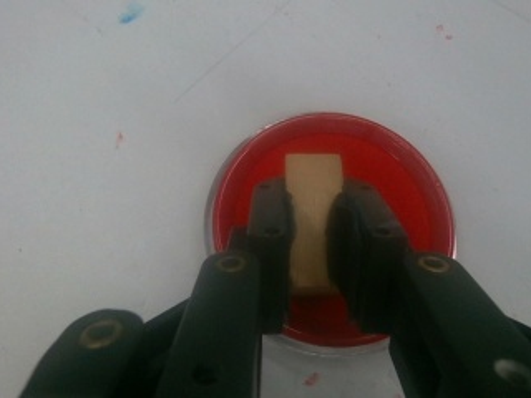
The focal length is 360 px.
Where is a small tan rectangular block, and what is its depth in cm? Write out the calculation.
Location: (312, 218)
Endpoints: (313, 155), (313, 294)
Apparent size = 294 - 155 = 139 px
True size ≈ 3.7 cm
Depth = focal length · true size / apparent size = 360 · 3.7 / 139 = 9.6 cm
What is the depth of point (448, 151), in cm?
14.1
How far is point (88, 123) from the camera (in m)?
0.138
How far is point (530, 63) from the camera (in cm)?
15.7
